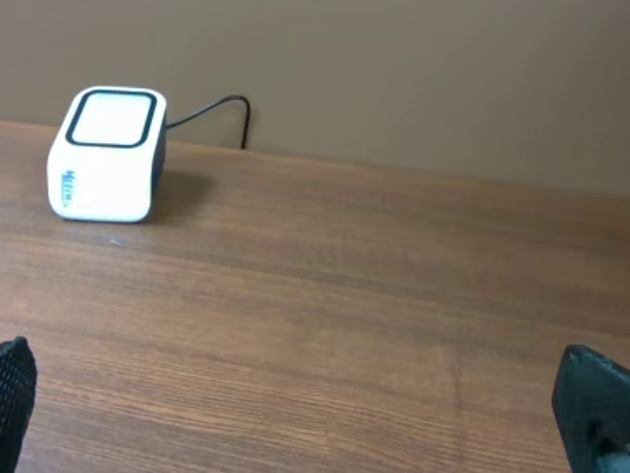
How far is it from the fingertips to the white barcode scanner? Measure in inches. Digits only.
16.3

